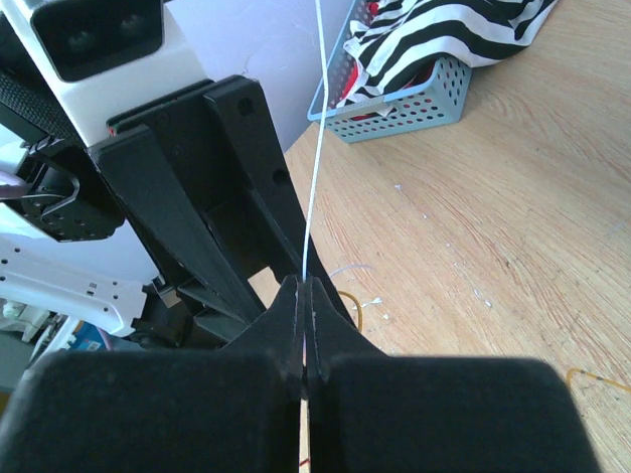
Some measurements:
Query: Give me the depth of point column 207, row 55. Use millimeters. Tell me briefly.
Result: The distance between the lens and point column 207, row 55 is 675 millimeters.
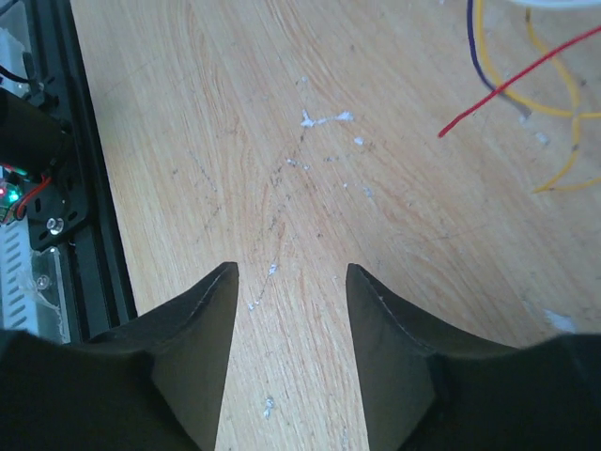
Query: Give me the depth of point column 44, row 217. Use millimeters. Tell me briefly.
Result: The distance between the lens and point column 44, row 217 is 333 millimeters.
